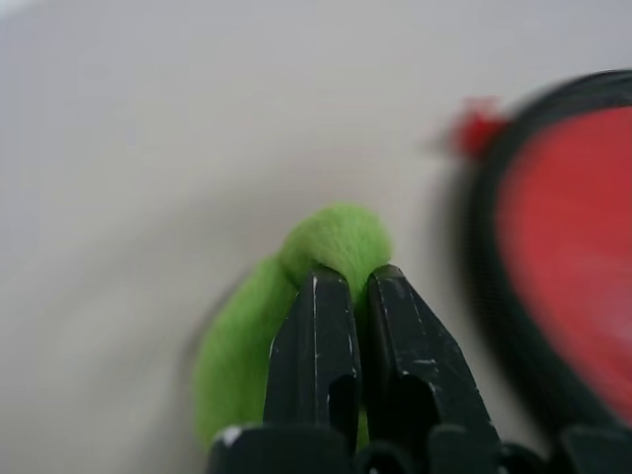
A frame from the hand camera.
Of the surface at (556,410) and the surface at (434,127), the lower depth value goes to the surface at (556,410).
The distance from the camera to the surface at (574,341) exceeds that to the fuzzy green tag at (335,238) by 2.5 cm.
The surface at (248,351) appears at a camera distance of 9.5 cm.
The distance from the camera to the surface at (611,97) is 16.1 cm.
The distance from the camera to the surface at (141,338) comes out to 11.8 cm.
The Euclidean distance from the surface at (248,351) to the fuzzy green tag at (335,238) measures 3.5 cm.
